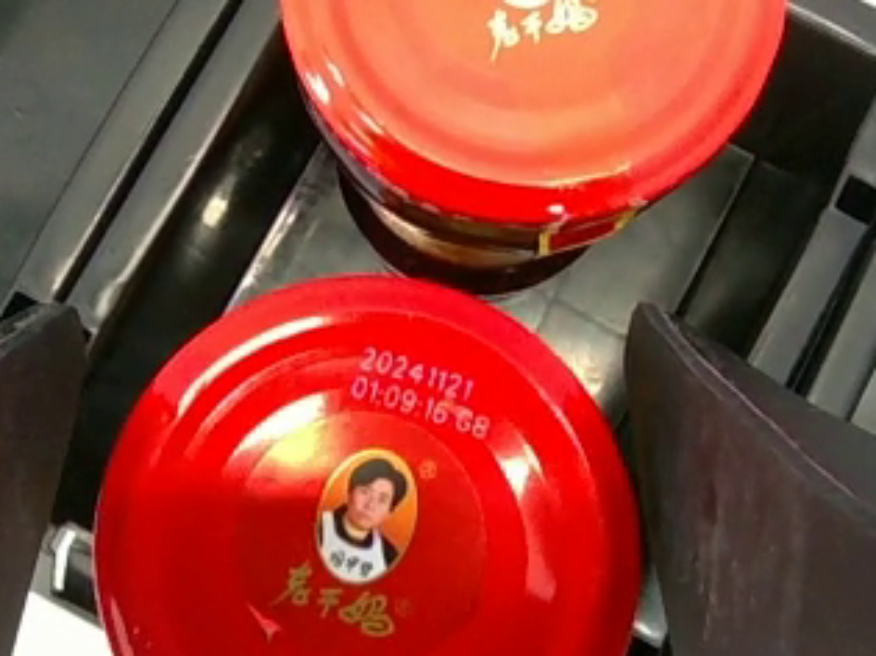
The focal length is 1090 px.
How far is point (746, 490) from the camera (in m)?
0.101
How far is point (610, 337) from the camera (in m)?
0.264
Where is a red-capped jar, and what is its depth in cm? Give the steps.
Location: (374, 546)
Opposite edges: (98, 554), (638, 554)
Apparent size = 638 - 98 = 540 px
True size ≈ 6.3 cm
Depth = focal length × true size / apparent size = 1090 × 6.3 / 540 = 12.7 cm
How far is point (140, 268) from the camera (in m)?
0.197
